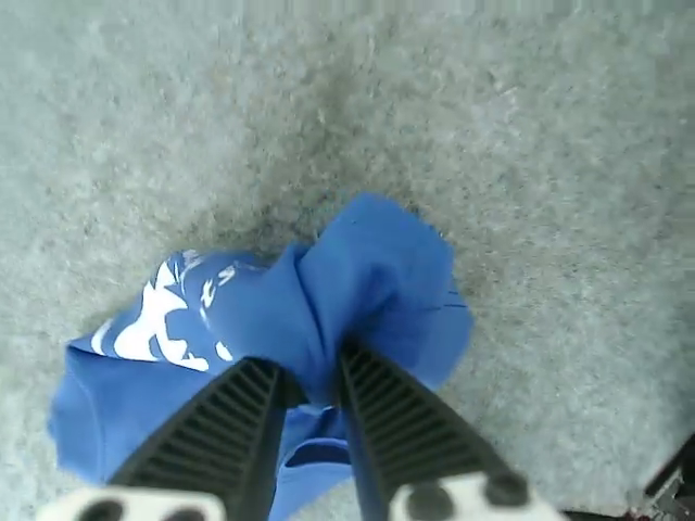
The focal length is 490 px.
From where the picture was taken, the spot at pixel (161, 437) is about 9.0 cm away.
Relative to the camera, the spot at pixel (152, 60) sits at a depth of 28.7 cm.
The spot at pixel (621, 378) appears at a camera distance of 24.9 cm.
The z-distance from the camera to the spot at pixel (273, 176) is 27.6 cm.
